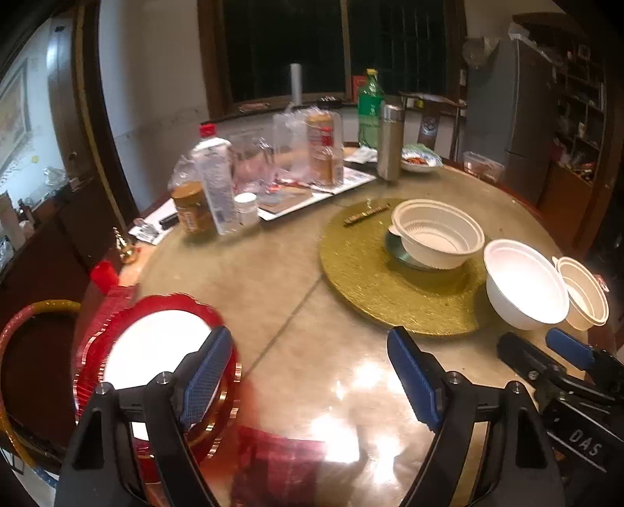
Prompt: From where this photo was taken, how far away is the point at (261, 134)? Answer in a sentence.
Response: It's roughly 42.2 cm from the lens.

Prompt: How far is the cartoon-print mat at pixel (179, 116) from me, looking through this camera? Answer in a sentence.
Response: I can't see the cartoon-print mat here.

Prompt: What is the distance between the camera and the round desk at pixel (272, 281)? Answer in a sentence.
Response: It's 35.1 cm away.

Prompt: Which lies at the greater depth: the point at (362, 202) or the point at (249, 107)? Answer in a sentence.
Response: I'd go with the point at (249, 107).

